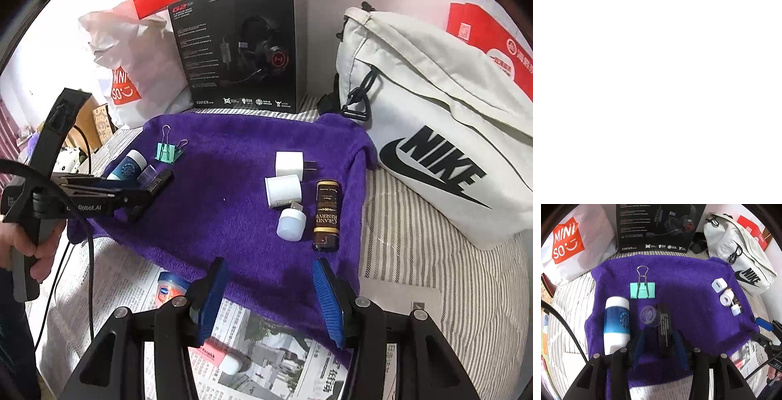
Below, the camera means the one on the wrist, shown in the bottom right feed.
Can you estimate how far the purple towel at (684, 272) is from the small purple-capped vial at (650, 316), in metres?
roughly 0.137 m
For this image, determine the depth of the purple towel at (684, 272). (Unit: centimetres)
About 19.5 cm.
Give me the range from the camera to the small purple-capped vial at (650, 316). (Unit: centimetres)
It's 12.4 cm away.
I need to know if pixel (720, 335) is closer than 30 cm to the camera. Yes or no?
Yes.
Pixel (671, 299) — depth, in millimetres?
Its depth is about 163 mm.
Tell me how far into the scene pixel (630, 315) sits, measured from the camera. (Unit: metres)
Approximately 0.140 m.
